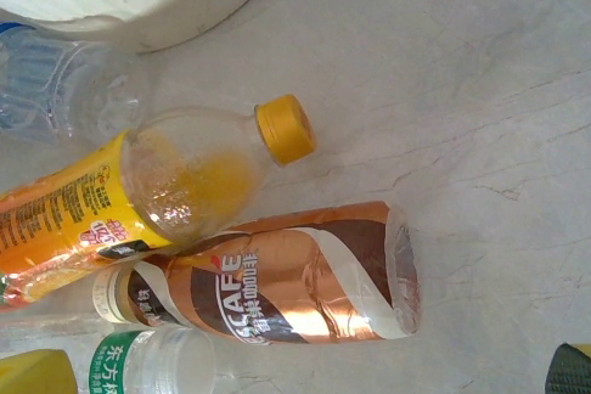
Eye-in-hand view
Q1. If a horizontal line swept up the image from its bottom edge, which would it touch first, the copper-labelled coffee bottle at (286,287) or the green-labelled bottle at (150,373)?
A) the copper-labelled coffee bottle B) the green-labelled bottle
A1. B

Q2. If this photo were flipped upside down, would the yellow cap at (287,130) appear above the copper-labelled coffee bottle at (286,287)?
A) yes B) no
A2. B

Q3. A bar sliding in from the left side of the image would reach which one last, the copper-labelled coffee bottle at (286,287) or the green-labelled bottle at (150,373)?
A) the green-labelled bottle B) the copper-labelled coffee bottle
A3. B

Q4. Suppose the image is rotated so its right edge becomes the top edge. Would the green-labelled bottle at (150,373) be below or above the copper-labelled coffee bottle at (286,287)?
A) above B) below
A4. B

